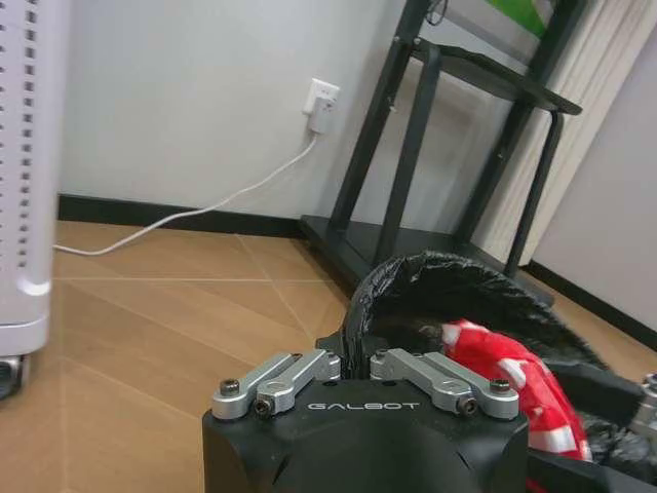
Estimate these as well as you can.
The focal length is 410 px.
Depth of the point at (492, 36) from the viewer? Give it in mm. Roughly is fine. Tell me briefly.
Depth: 1214 mm.

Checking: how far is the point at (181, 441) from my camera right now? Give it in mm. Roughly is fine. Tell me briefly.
Close to 500 mm.

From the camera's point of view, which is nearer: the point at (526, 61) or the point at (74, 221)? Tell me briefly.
the point at (74, 221)

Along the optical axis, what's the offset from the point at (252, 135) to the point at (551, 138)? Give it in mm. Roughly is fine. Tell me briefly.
158 mm behind.

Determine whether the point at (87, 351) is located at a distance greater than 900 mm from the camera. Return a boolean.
false

